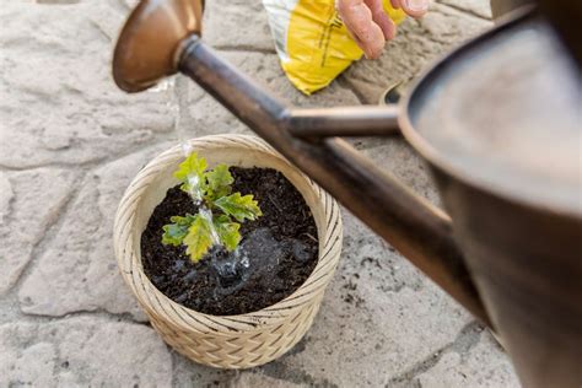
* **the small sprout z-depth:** 1.11 meters
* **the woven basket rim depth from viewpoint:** 1.06 meters
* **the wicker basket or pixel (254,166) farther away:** Pixel (254,166)
